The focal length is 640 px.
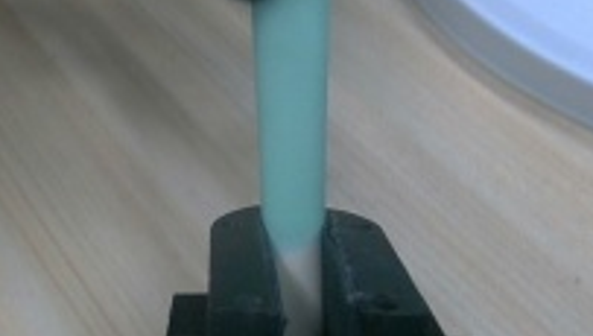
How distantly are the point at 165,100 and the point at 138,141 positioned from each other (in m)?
0.01

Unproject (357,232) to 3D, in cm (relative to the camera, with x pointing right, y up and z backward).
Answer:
(0.9, -0.9, -9.3)

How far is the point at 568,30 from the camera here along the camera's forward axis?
0.17 metres

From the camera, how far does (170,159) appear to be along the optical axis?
15.7cm

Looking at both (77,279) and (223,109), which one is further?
(223,109)

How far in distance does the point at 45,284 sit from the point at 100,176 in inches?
1.20

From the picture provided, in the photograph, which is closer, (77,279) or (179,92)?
(77,279)

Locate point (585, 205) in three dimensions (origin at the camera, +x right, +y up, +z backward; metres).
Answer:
(0.065, -0.009, -0.150)

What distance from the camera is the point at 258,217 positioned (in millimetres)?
99

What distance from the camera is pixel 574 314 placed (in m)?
0.14

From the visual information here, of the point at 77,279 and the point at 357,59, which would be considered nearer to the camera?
the point at 77,279

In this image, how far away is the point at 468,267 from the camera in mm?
141

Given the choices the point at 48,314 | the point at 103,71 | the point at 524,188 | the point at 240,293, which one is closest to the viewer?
the point at 240,293

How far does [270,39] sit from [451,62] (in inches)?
4.08

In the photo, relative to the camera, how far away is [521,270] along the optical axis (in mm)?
141

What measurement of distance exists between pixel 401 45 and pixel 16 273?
0.12 meters

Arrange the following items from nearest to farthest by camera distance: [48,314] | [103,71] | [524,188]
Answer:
[48,314], [524,188], [103,71]

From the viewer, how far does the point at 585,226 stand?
0.15m

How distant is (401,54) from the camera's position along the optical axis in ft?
0.58

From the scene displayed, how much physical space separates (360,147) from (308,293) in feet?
0.23

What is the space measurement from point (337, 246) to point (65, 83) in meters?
0.11

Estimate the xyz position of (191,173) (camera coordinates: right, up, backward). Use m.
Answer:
(-0.026, -0.002, -0.155)

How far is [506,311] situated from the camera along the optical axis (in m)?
0.14
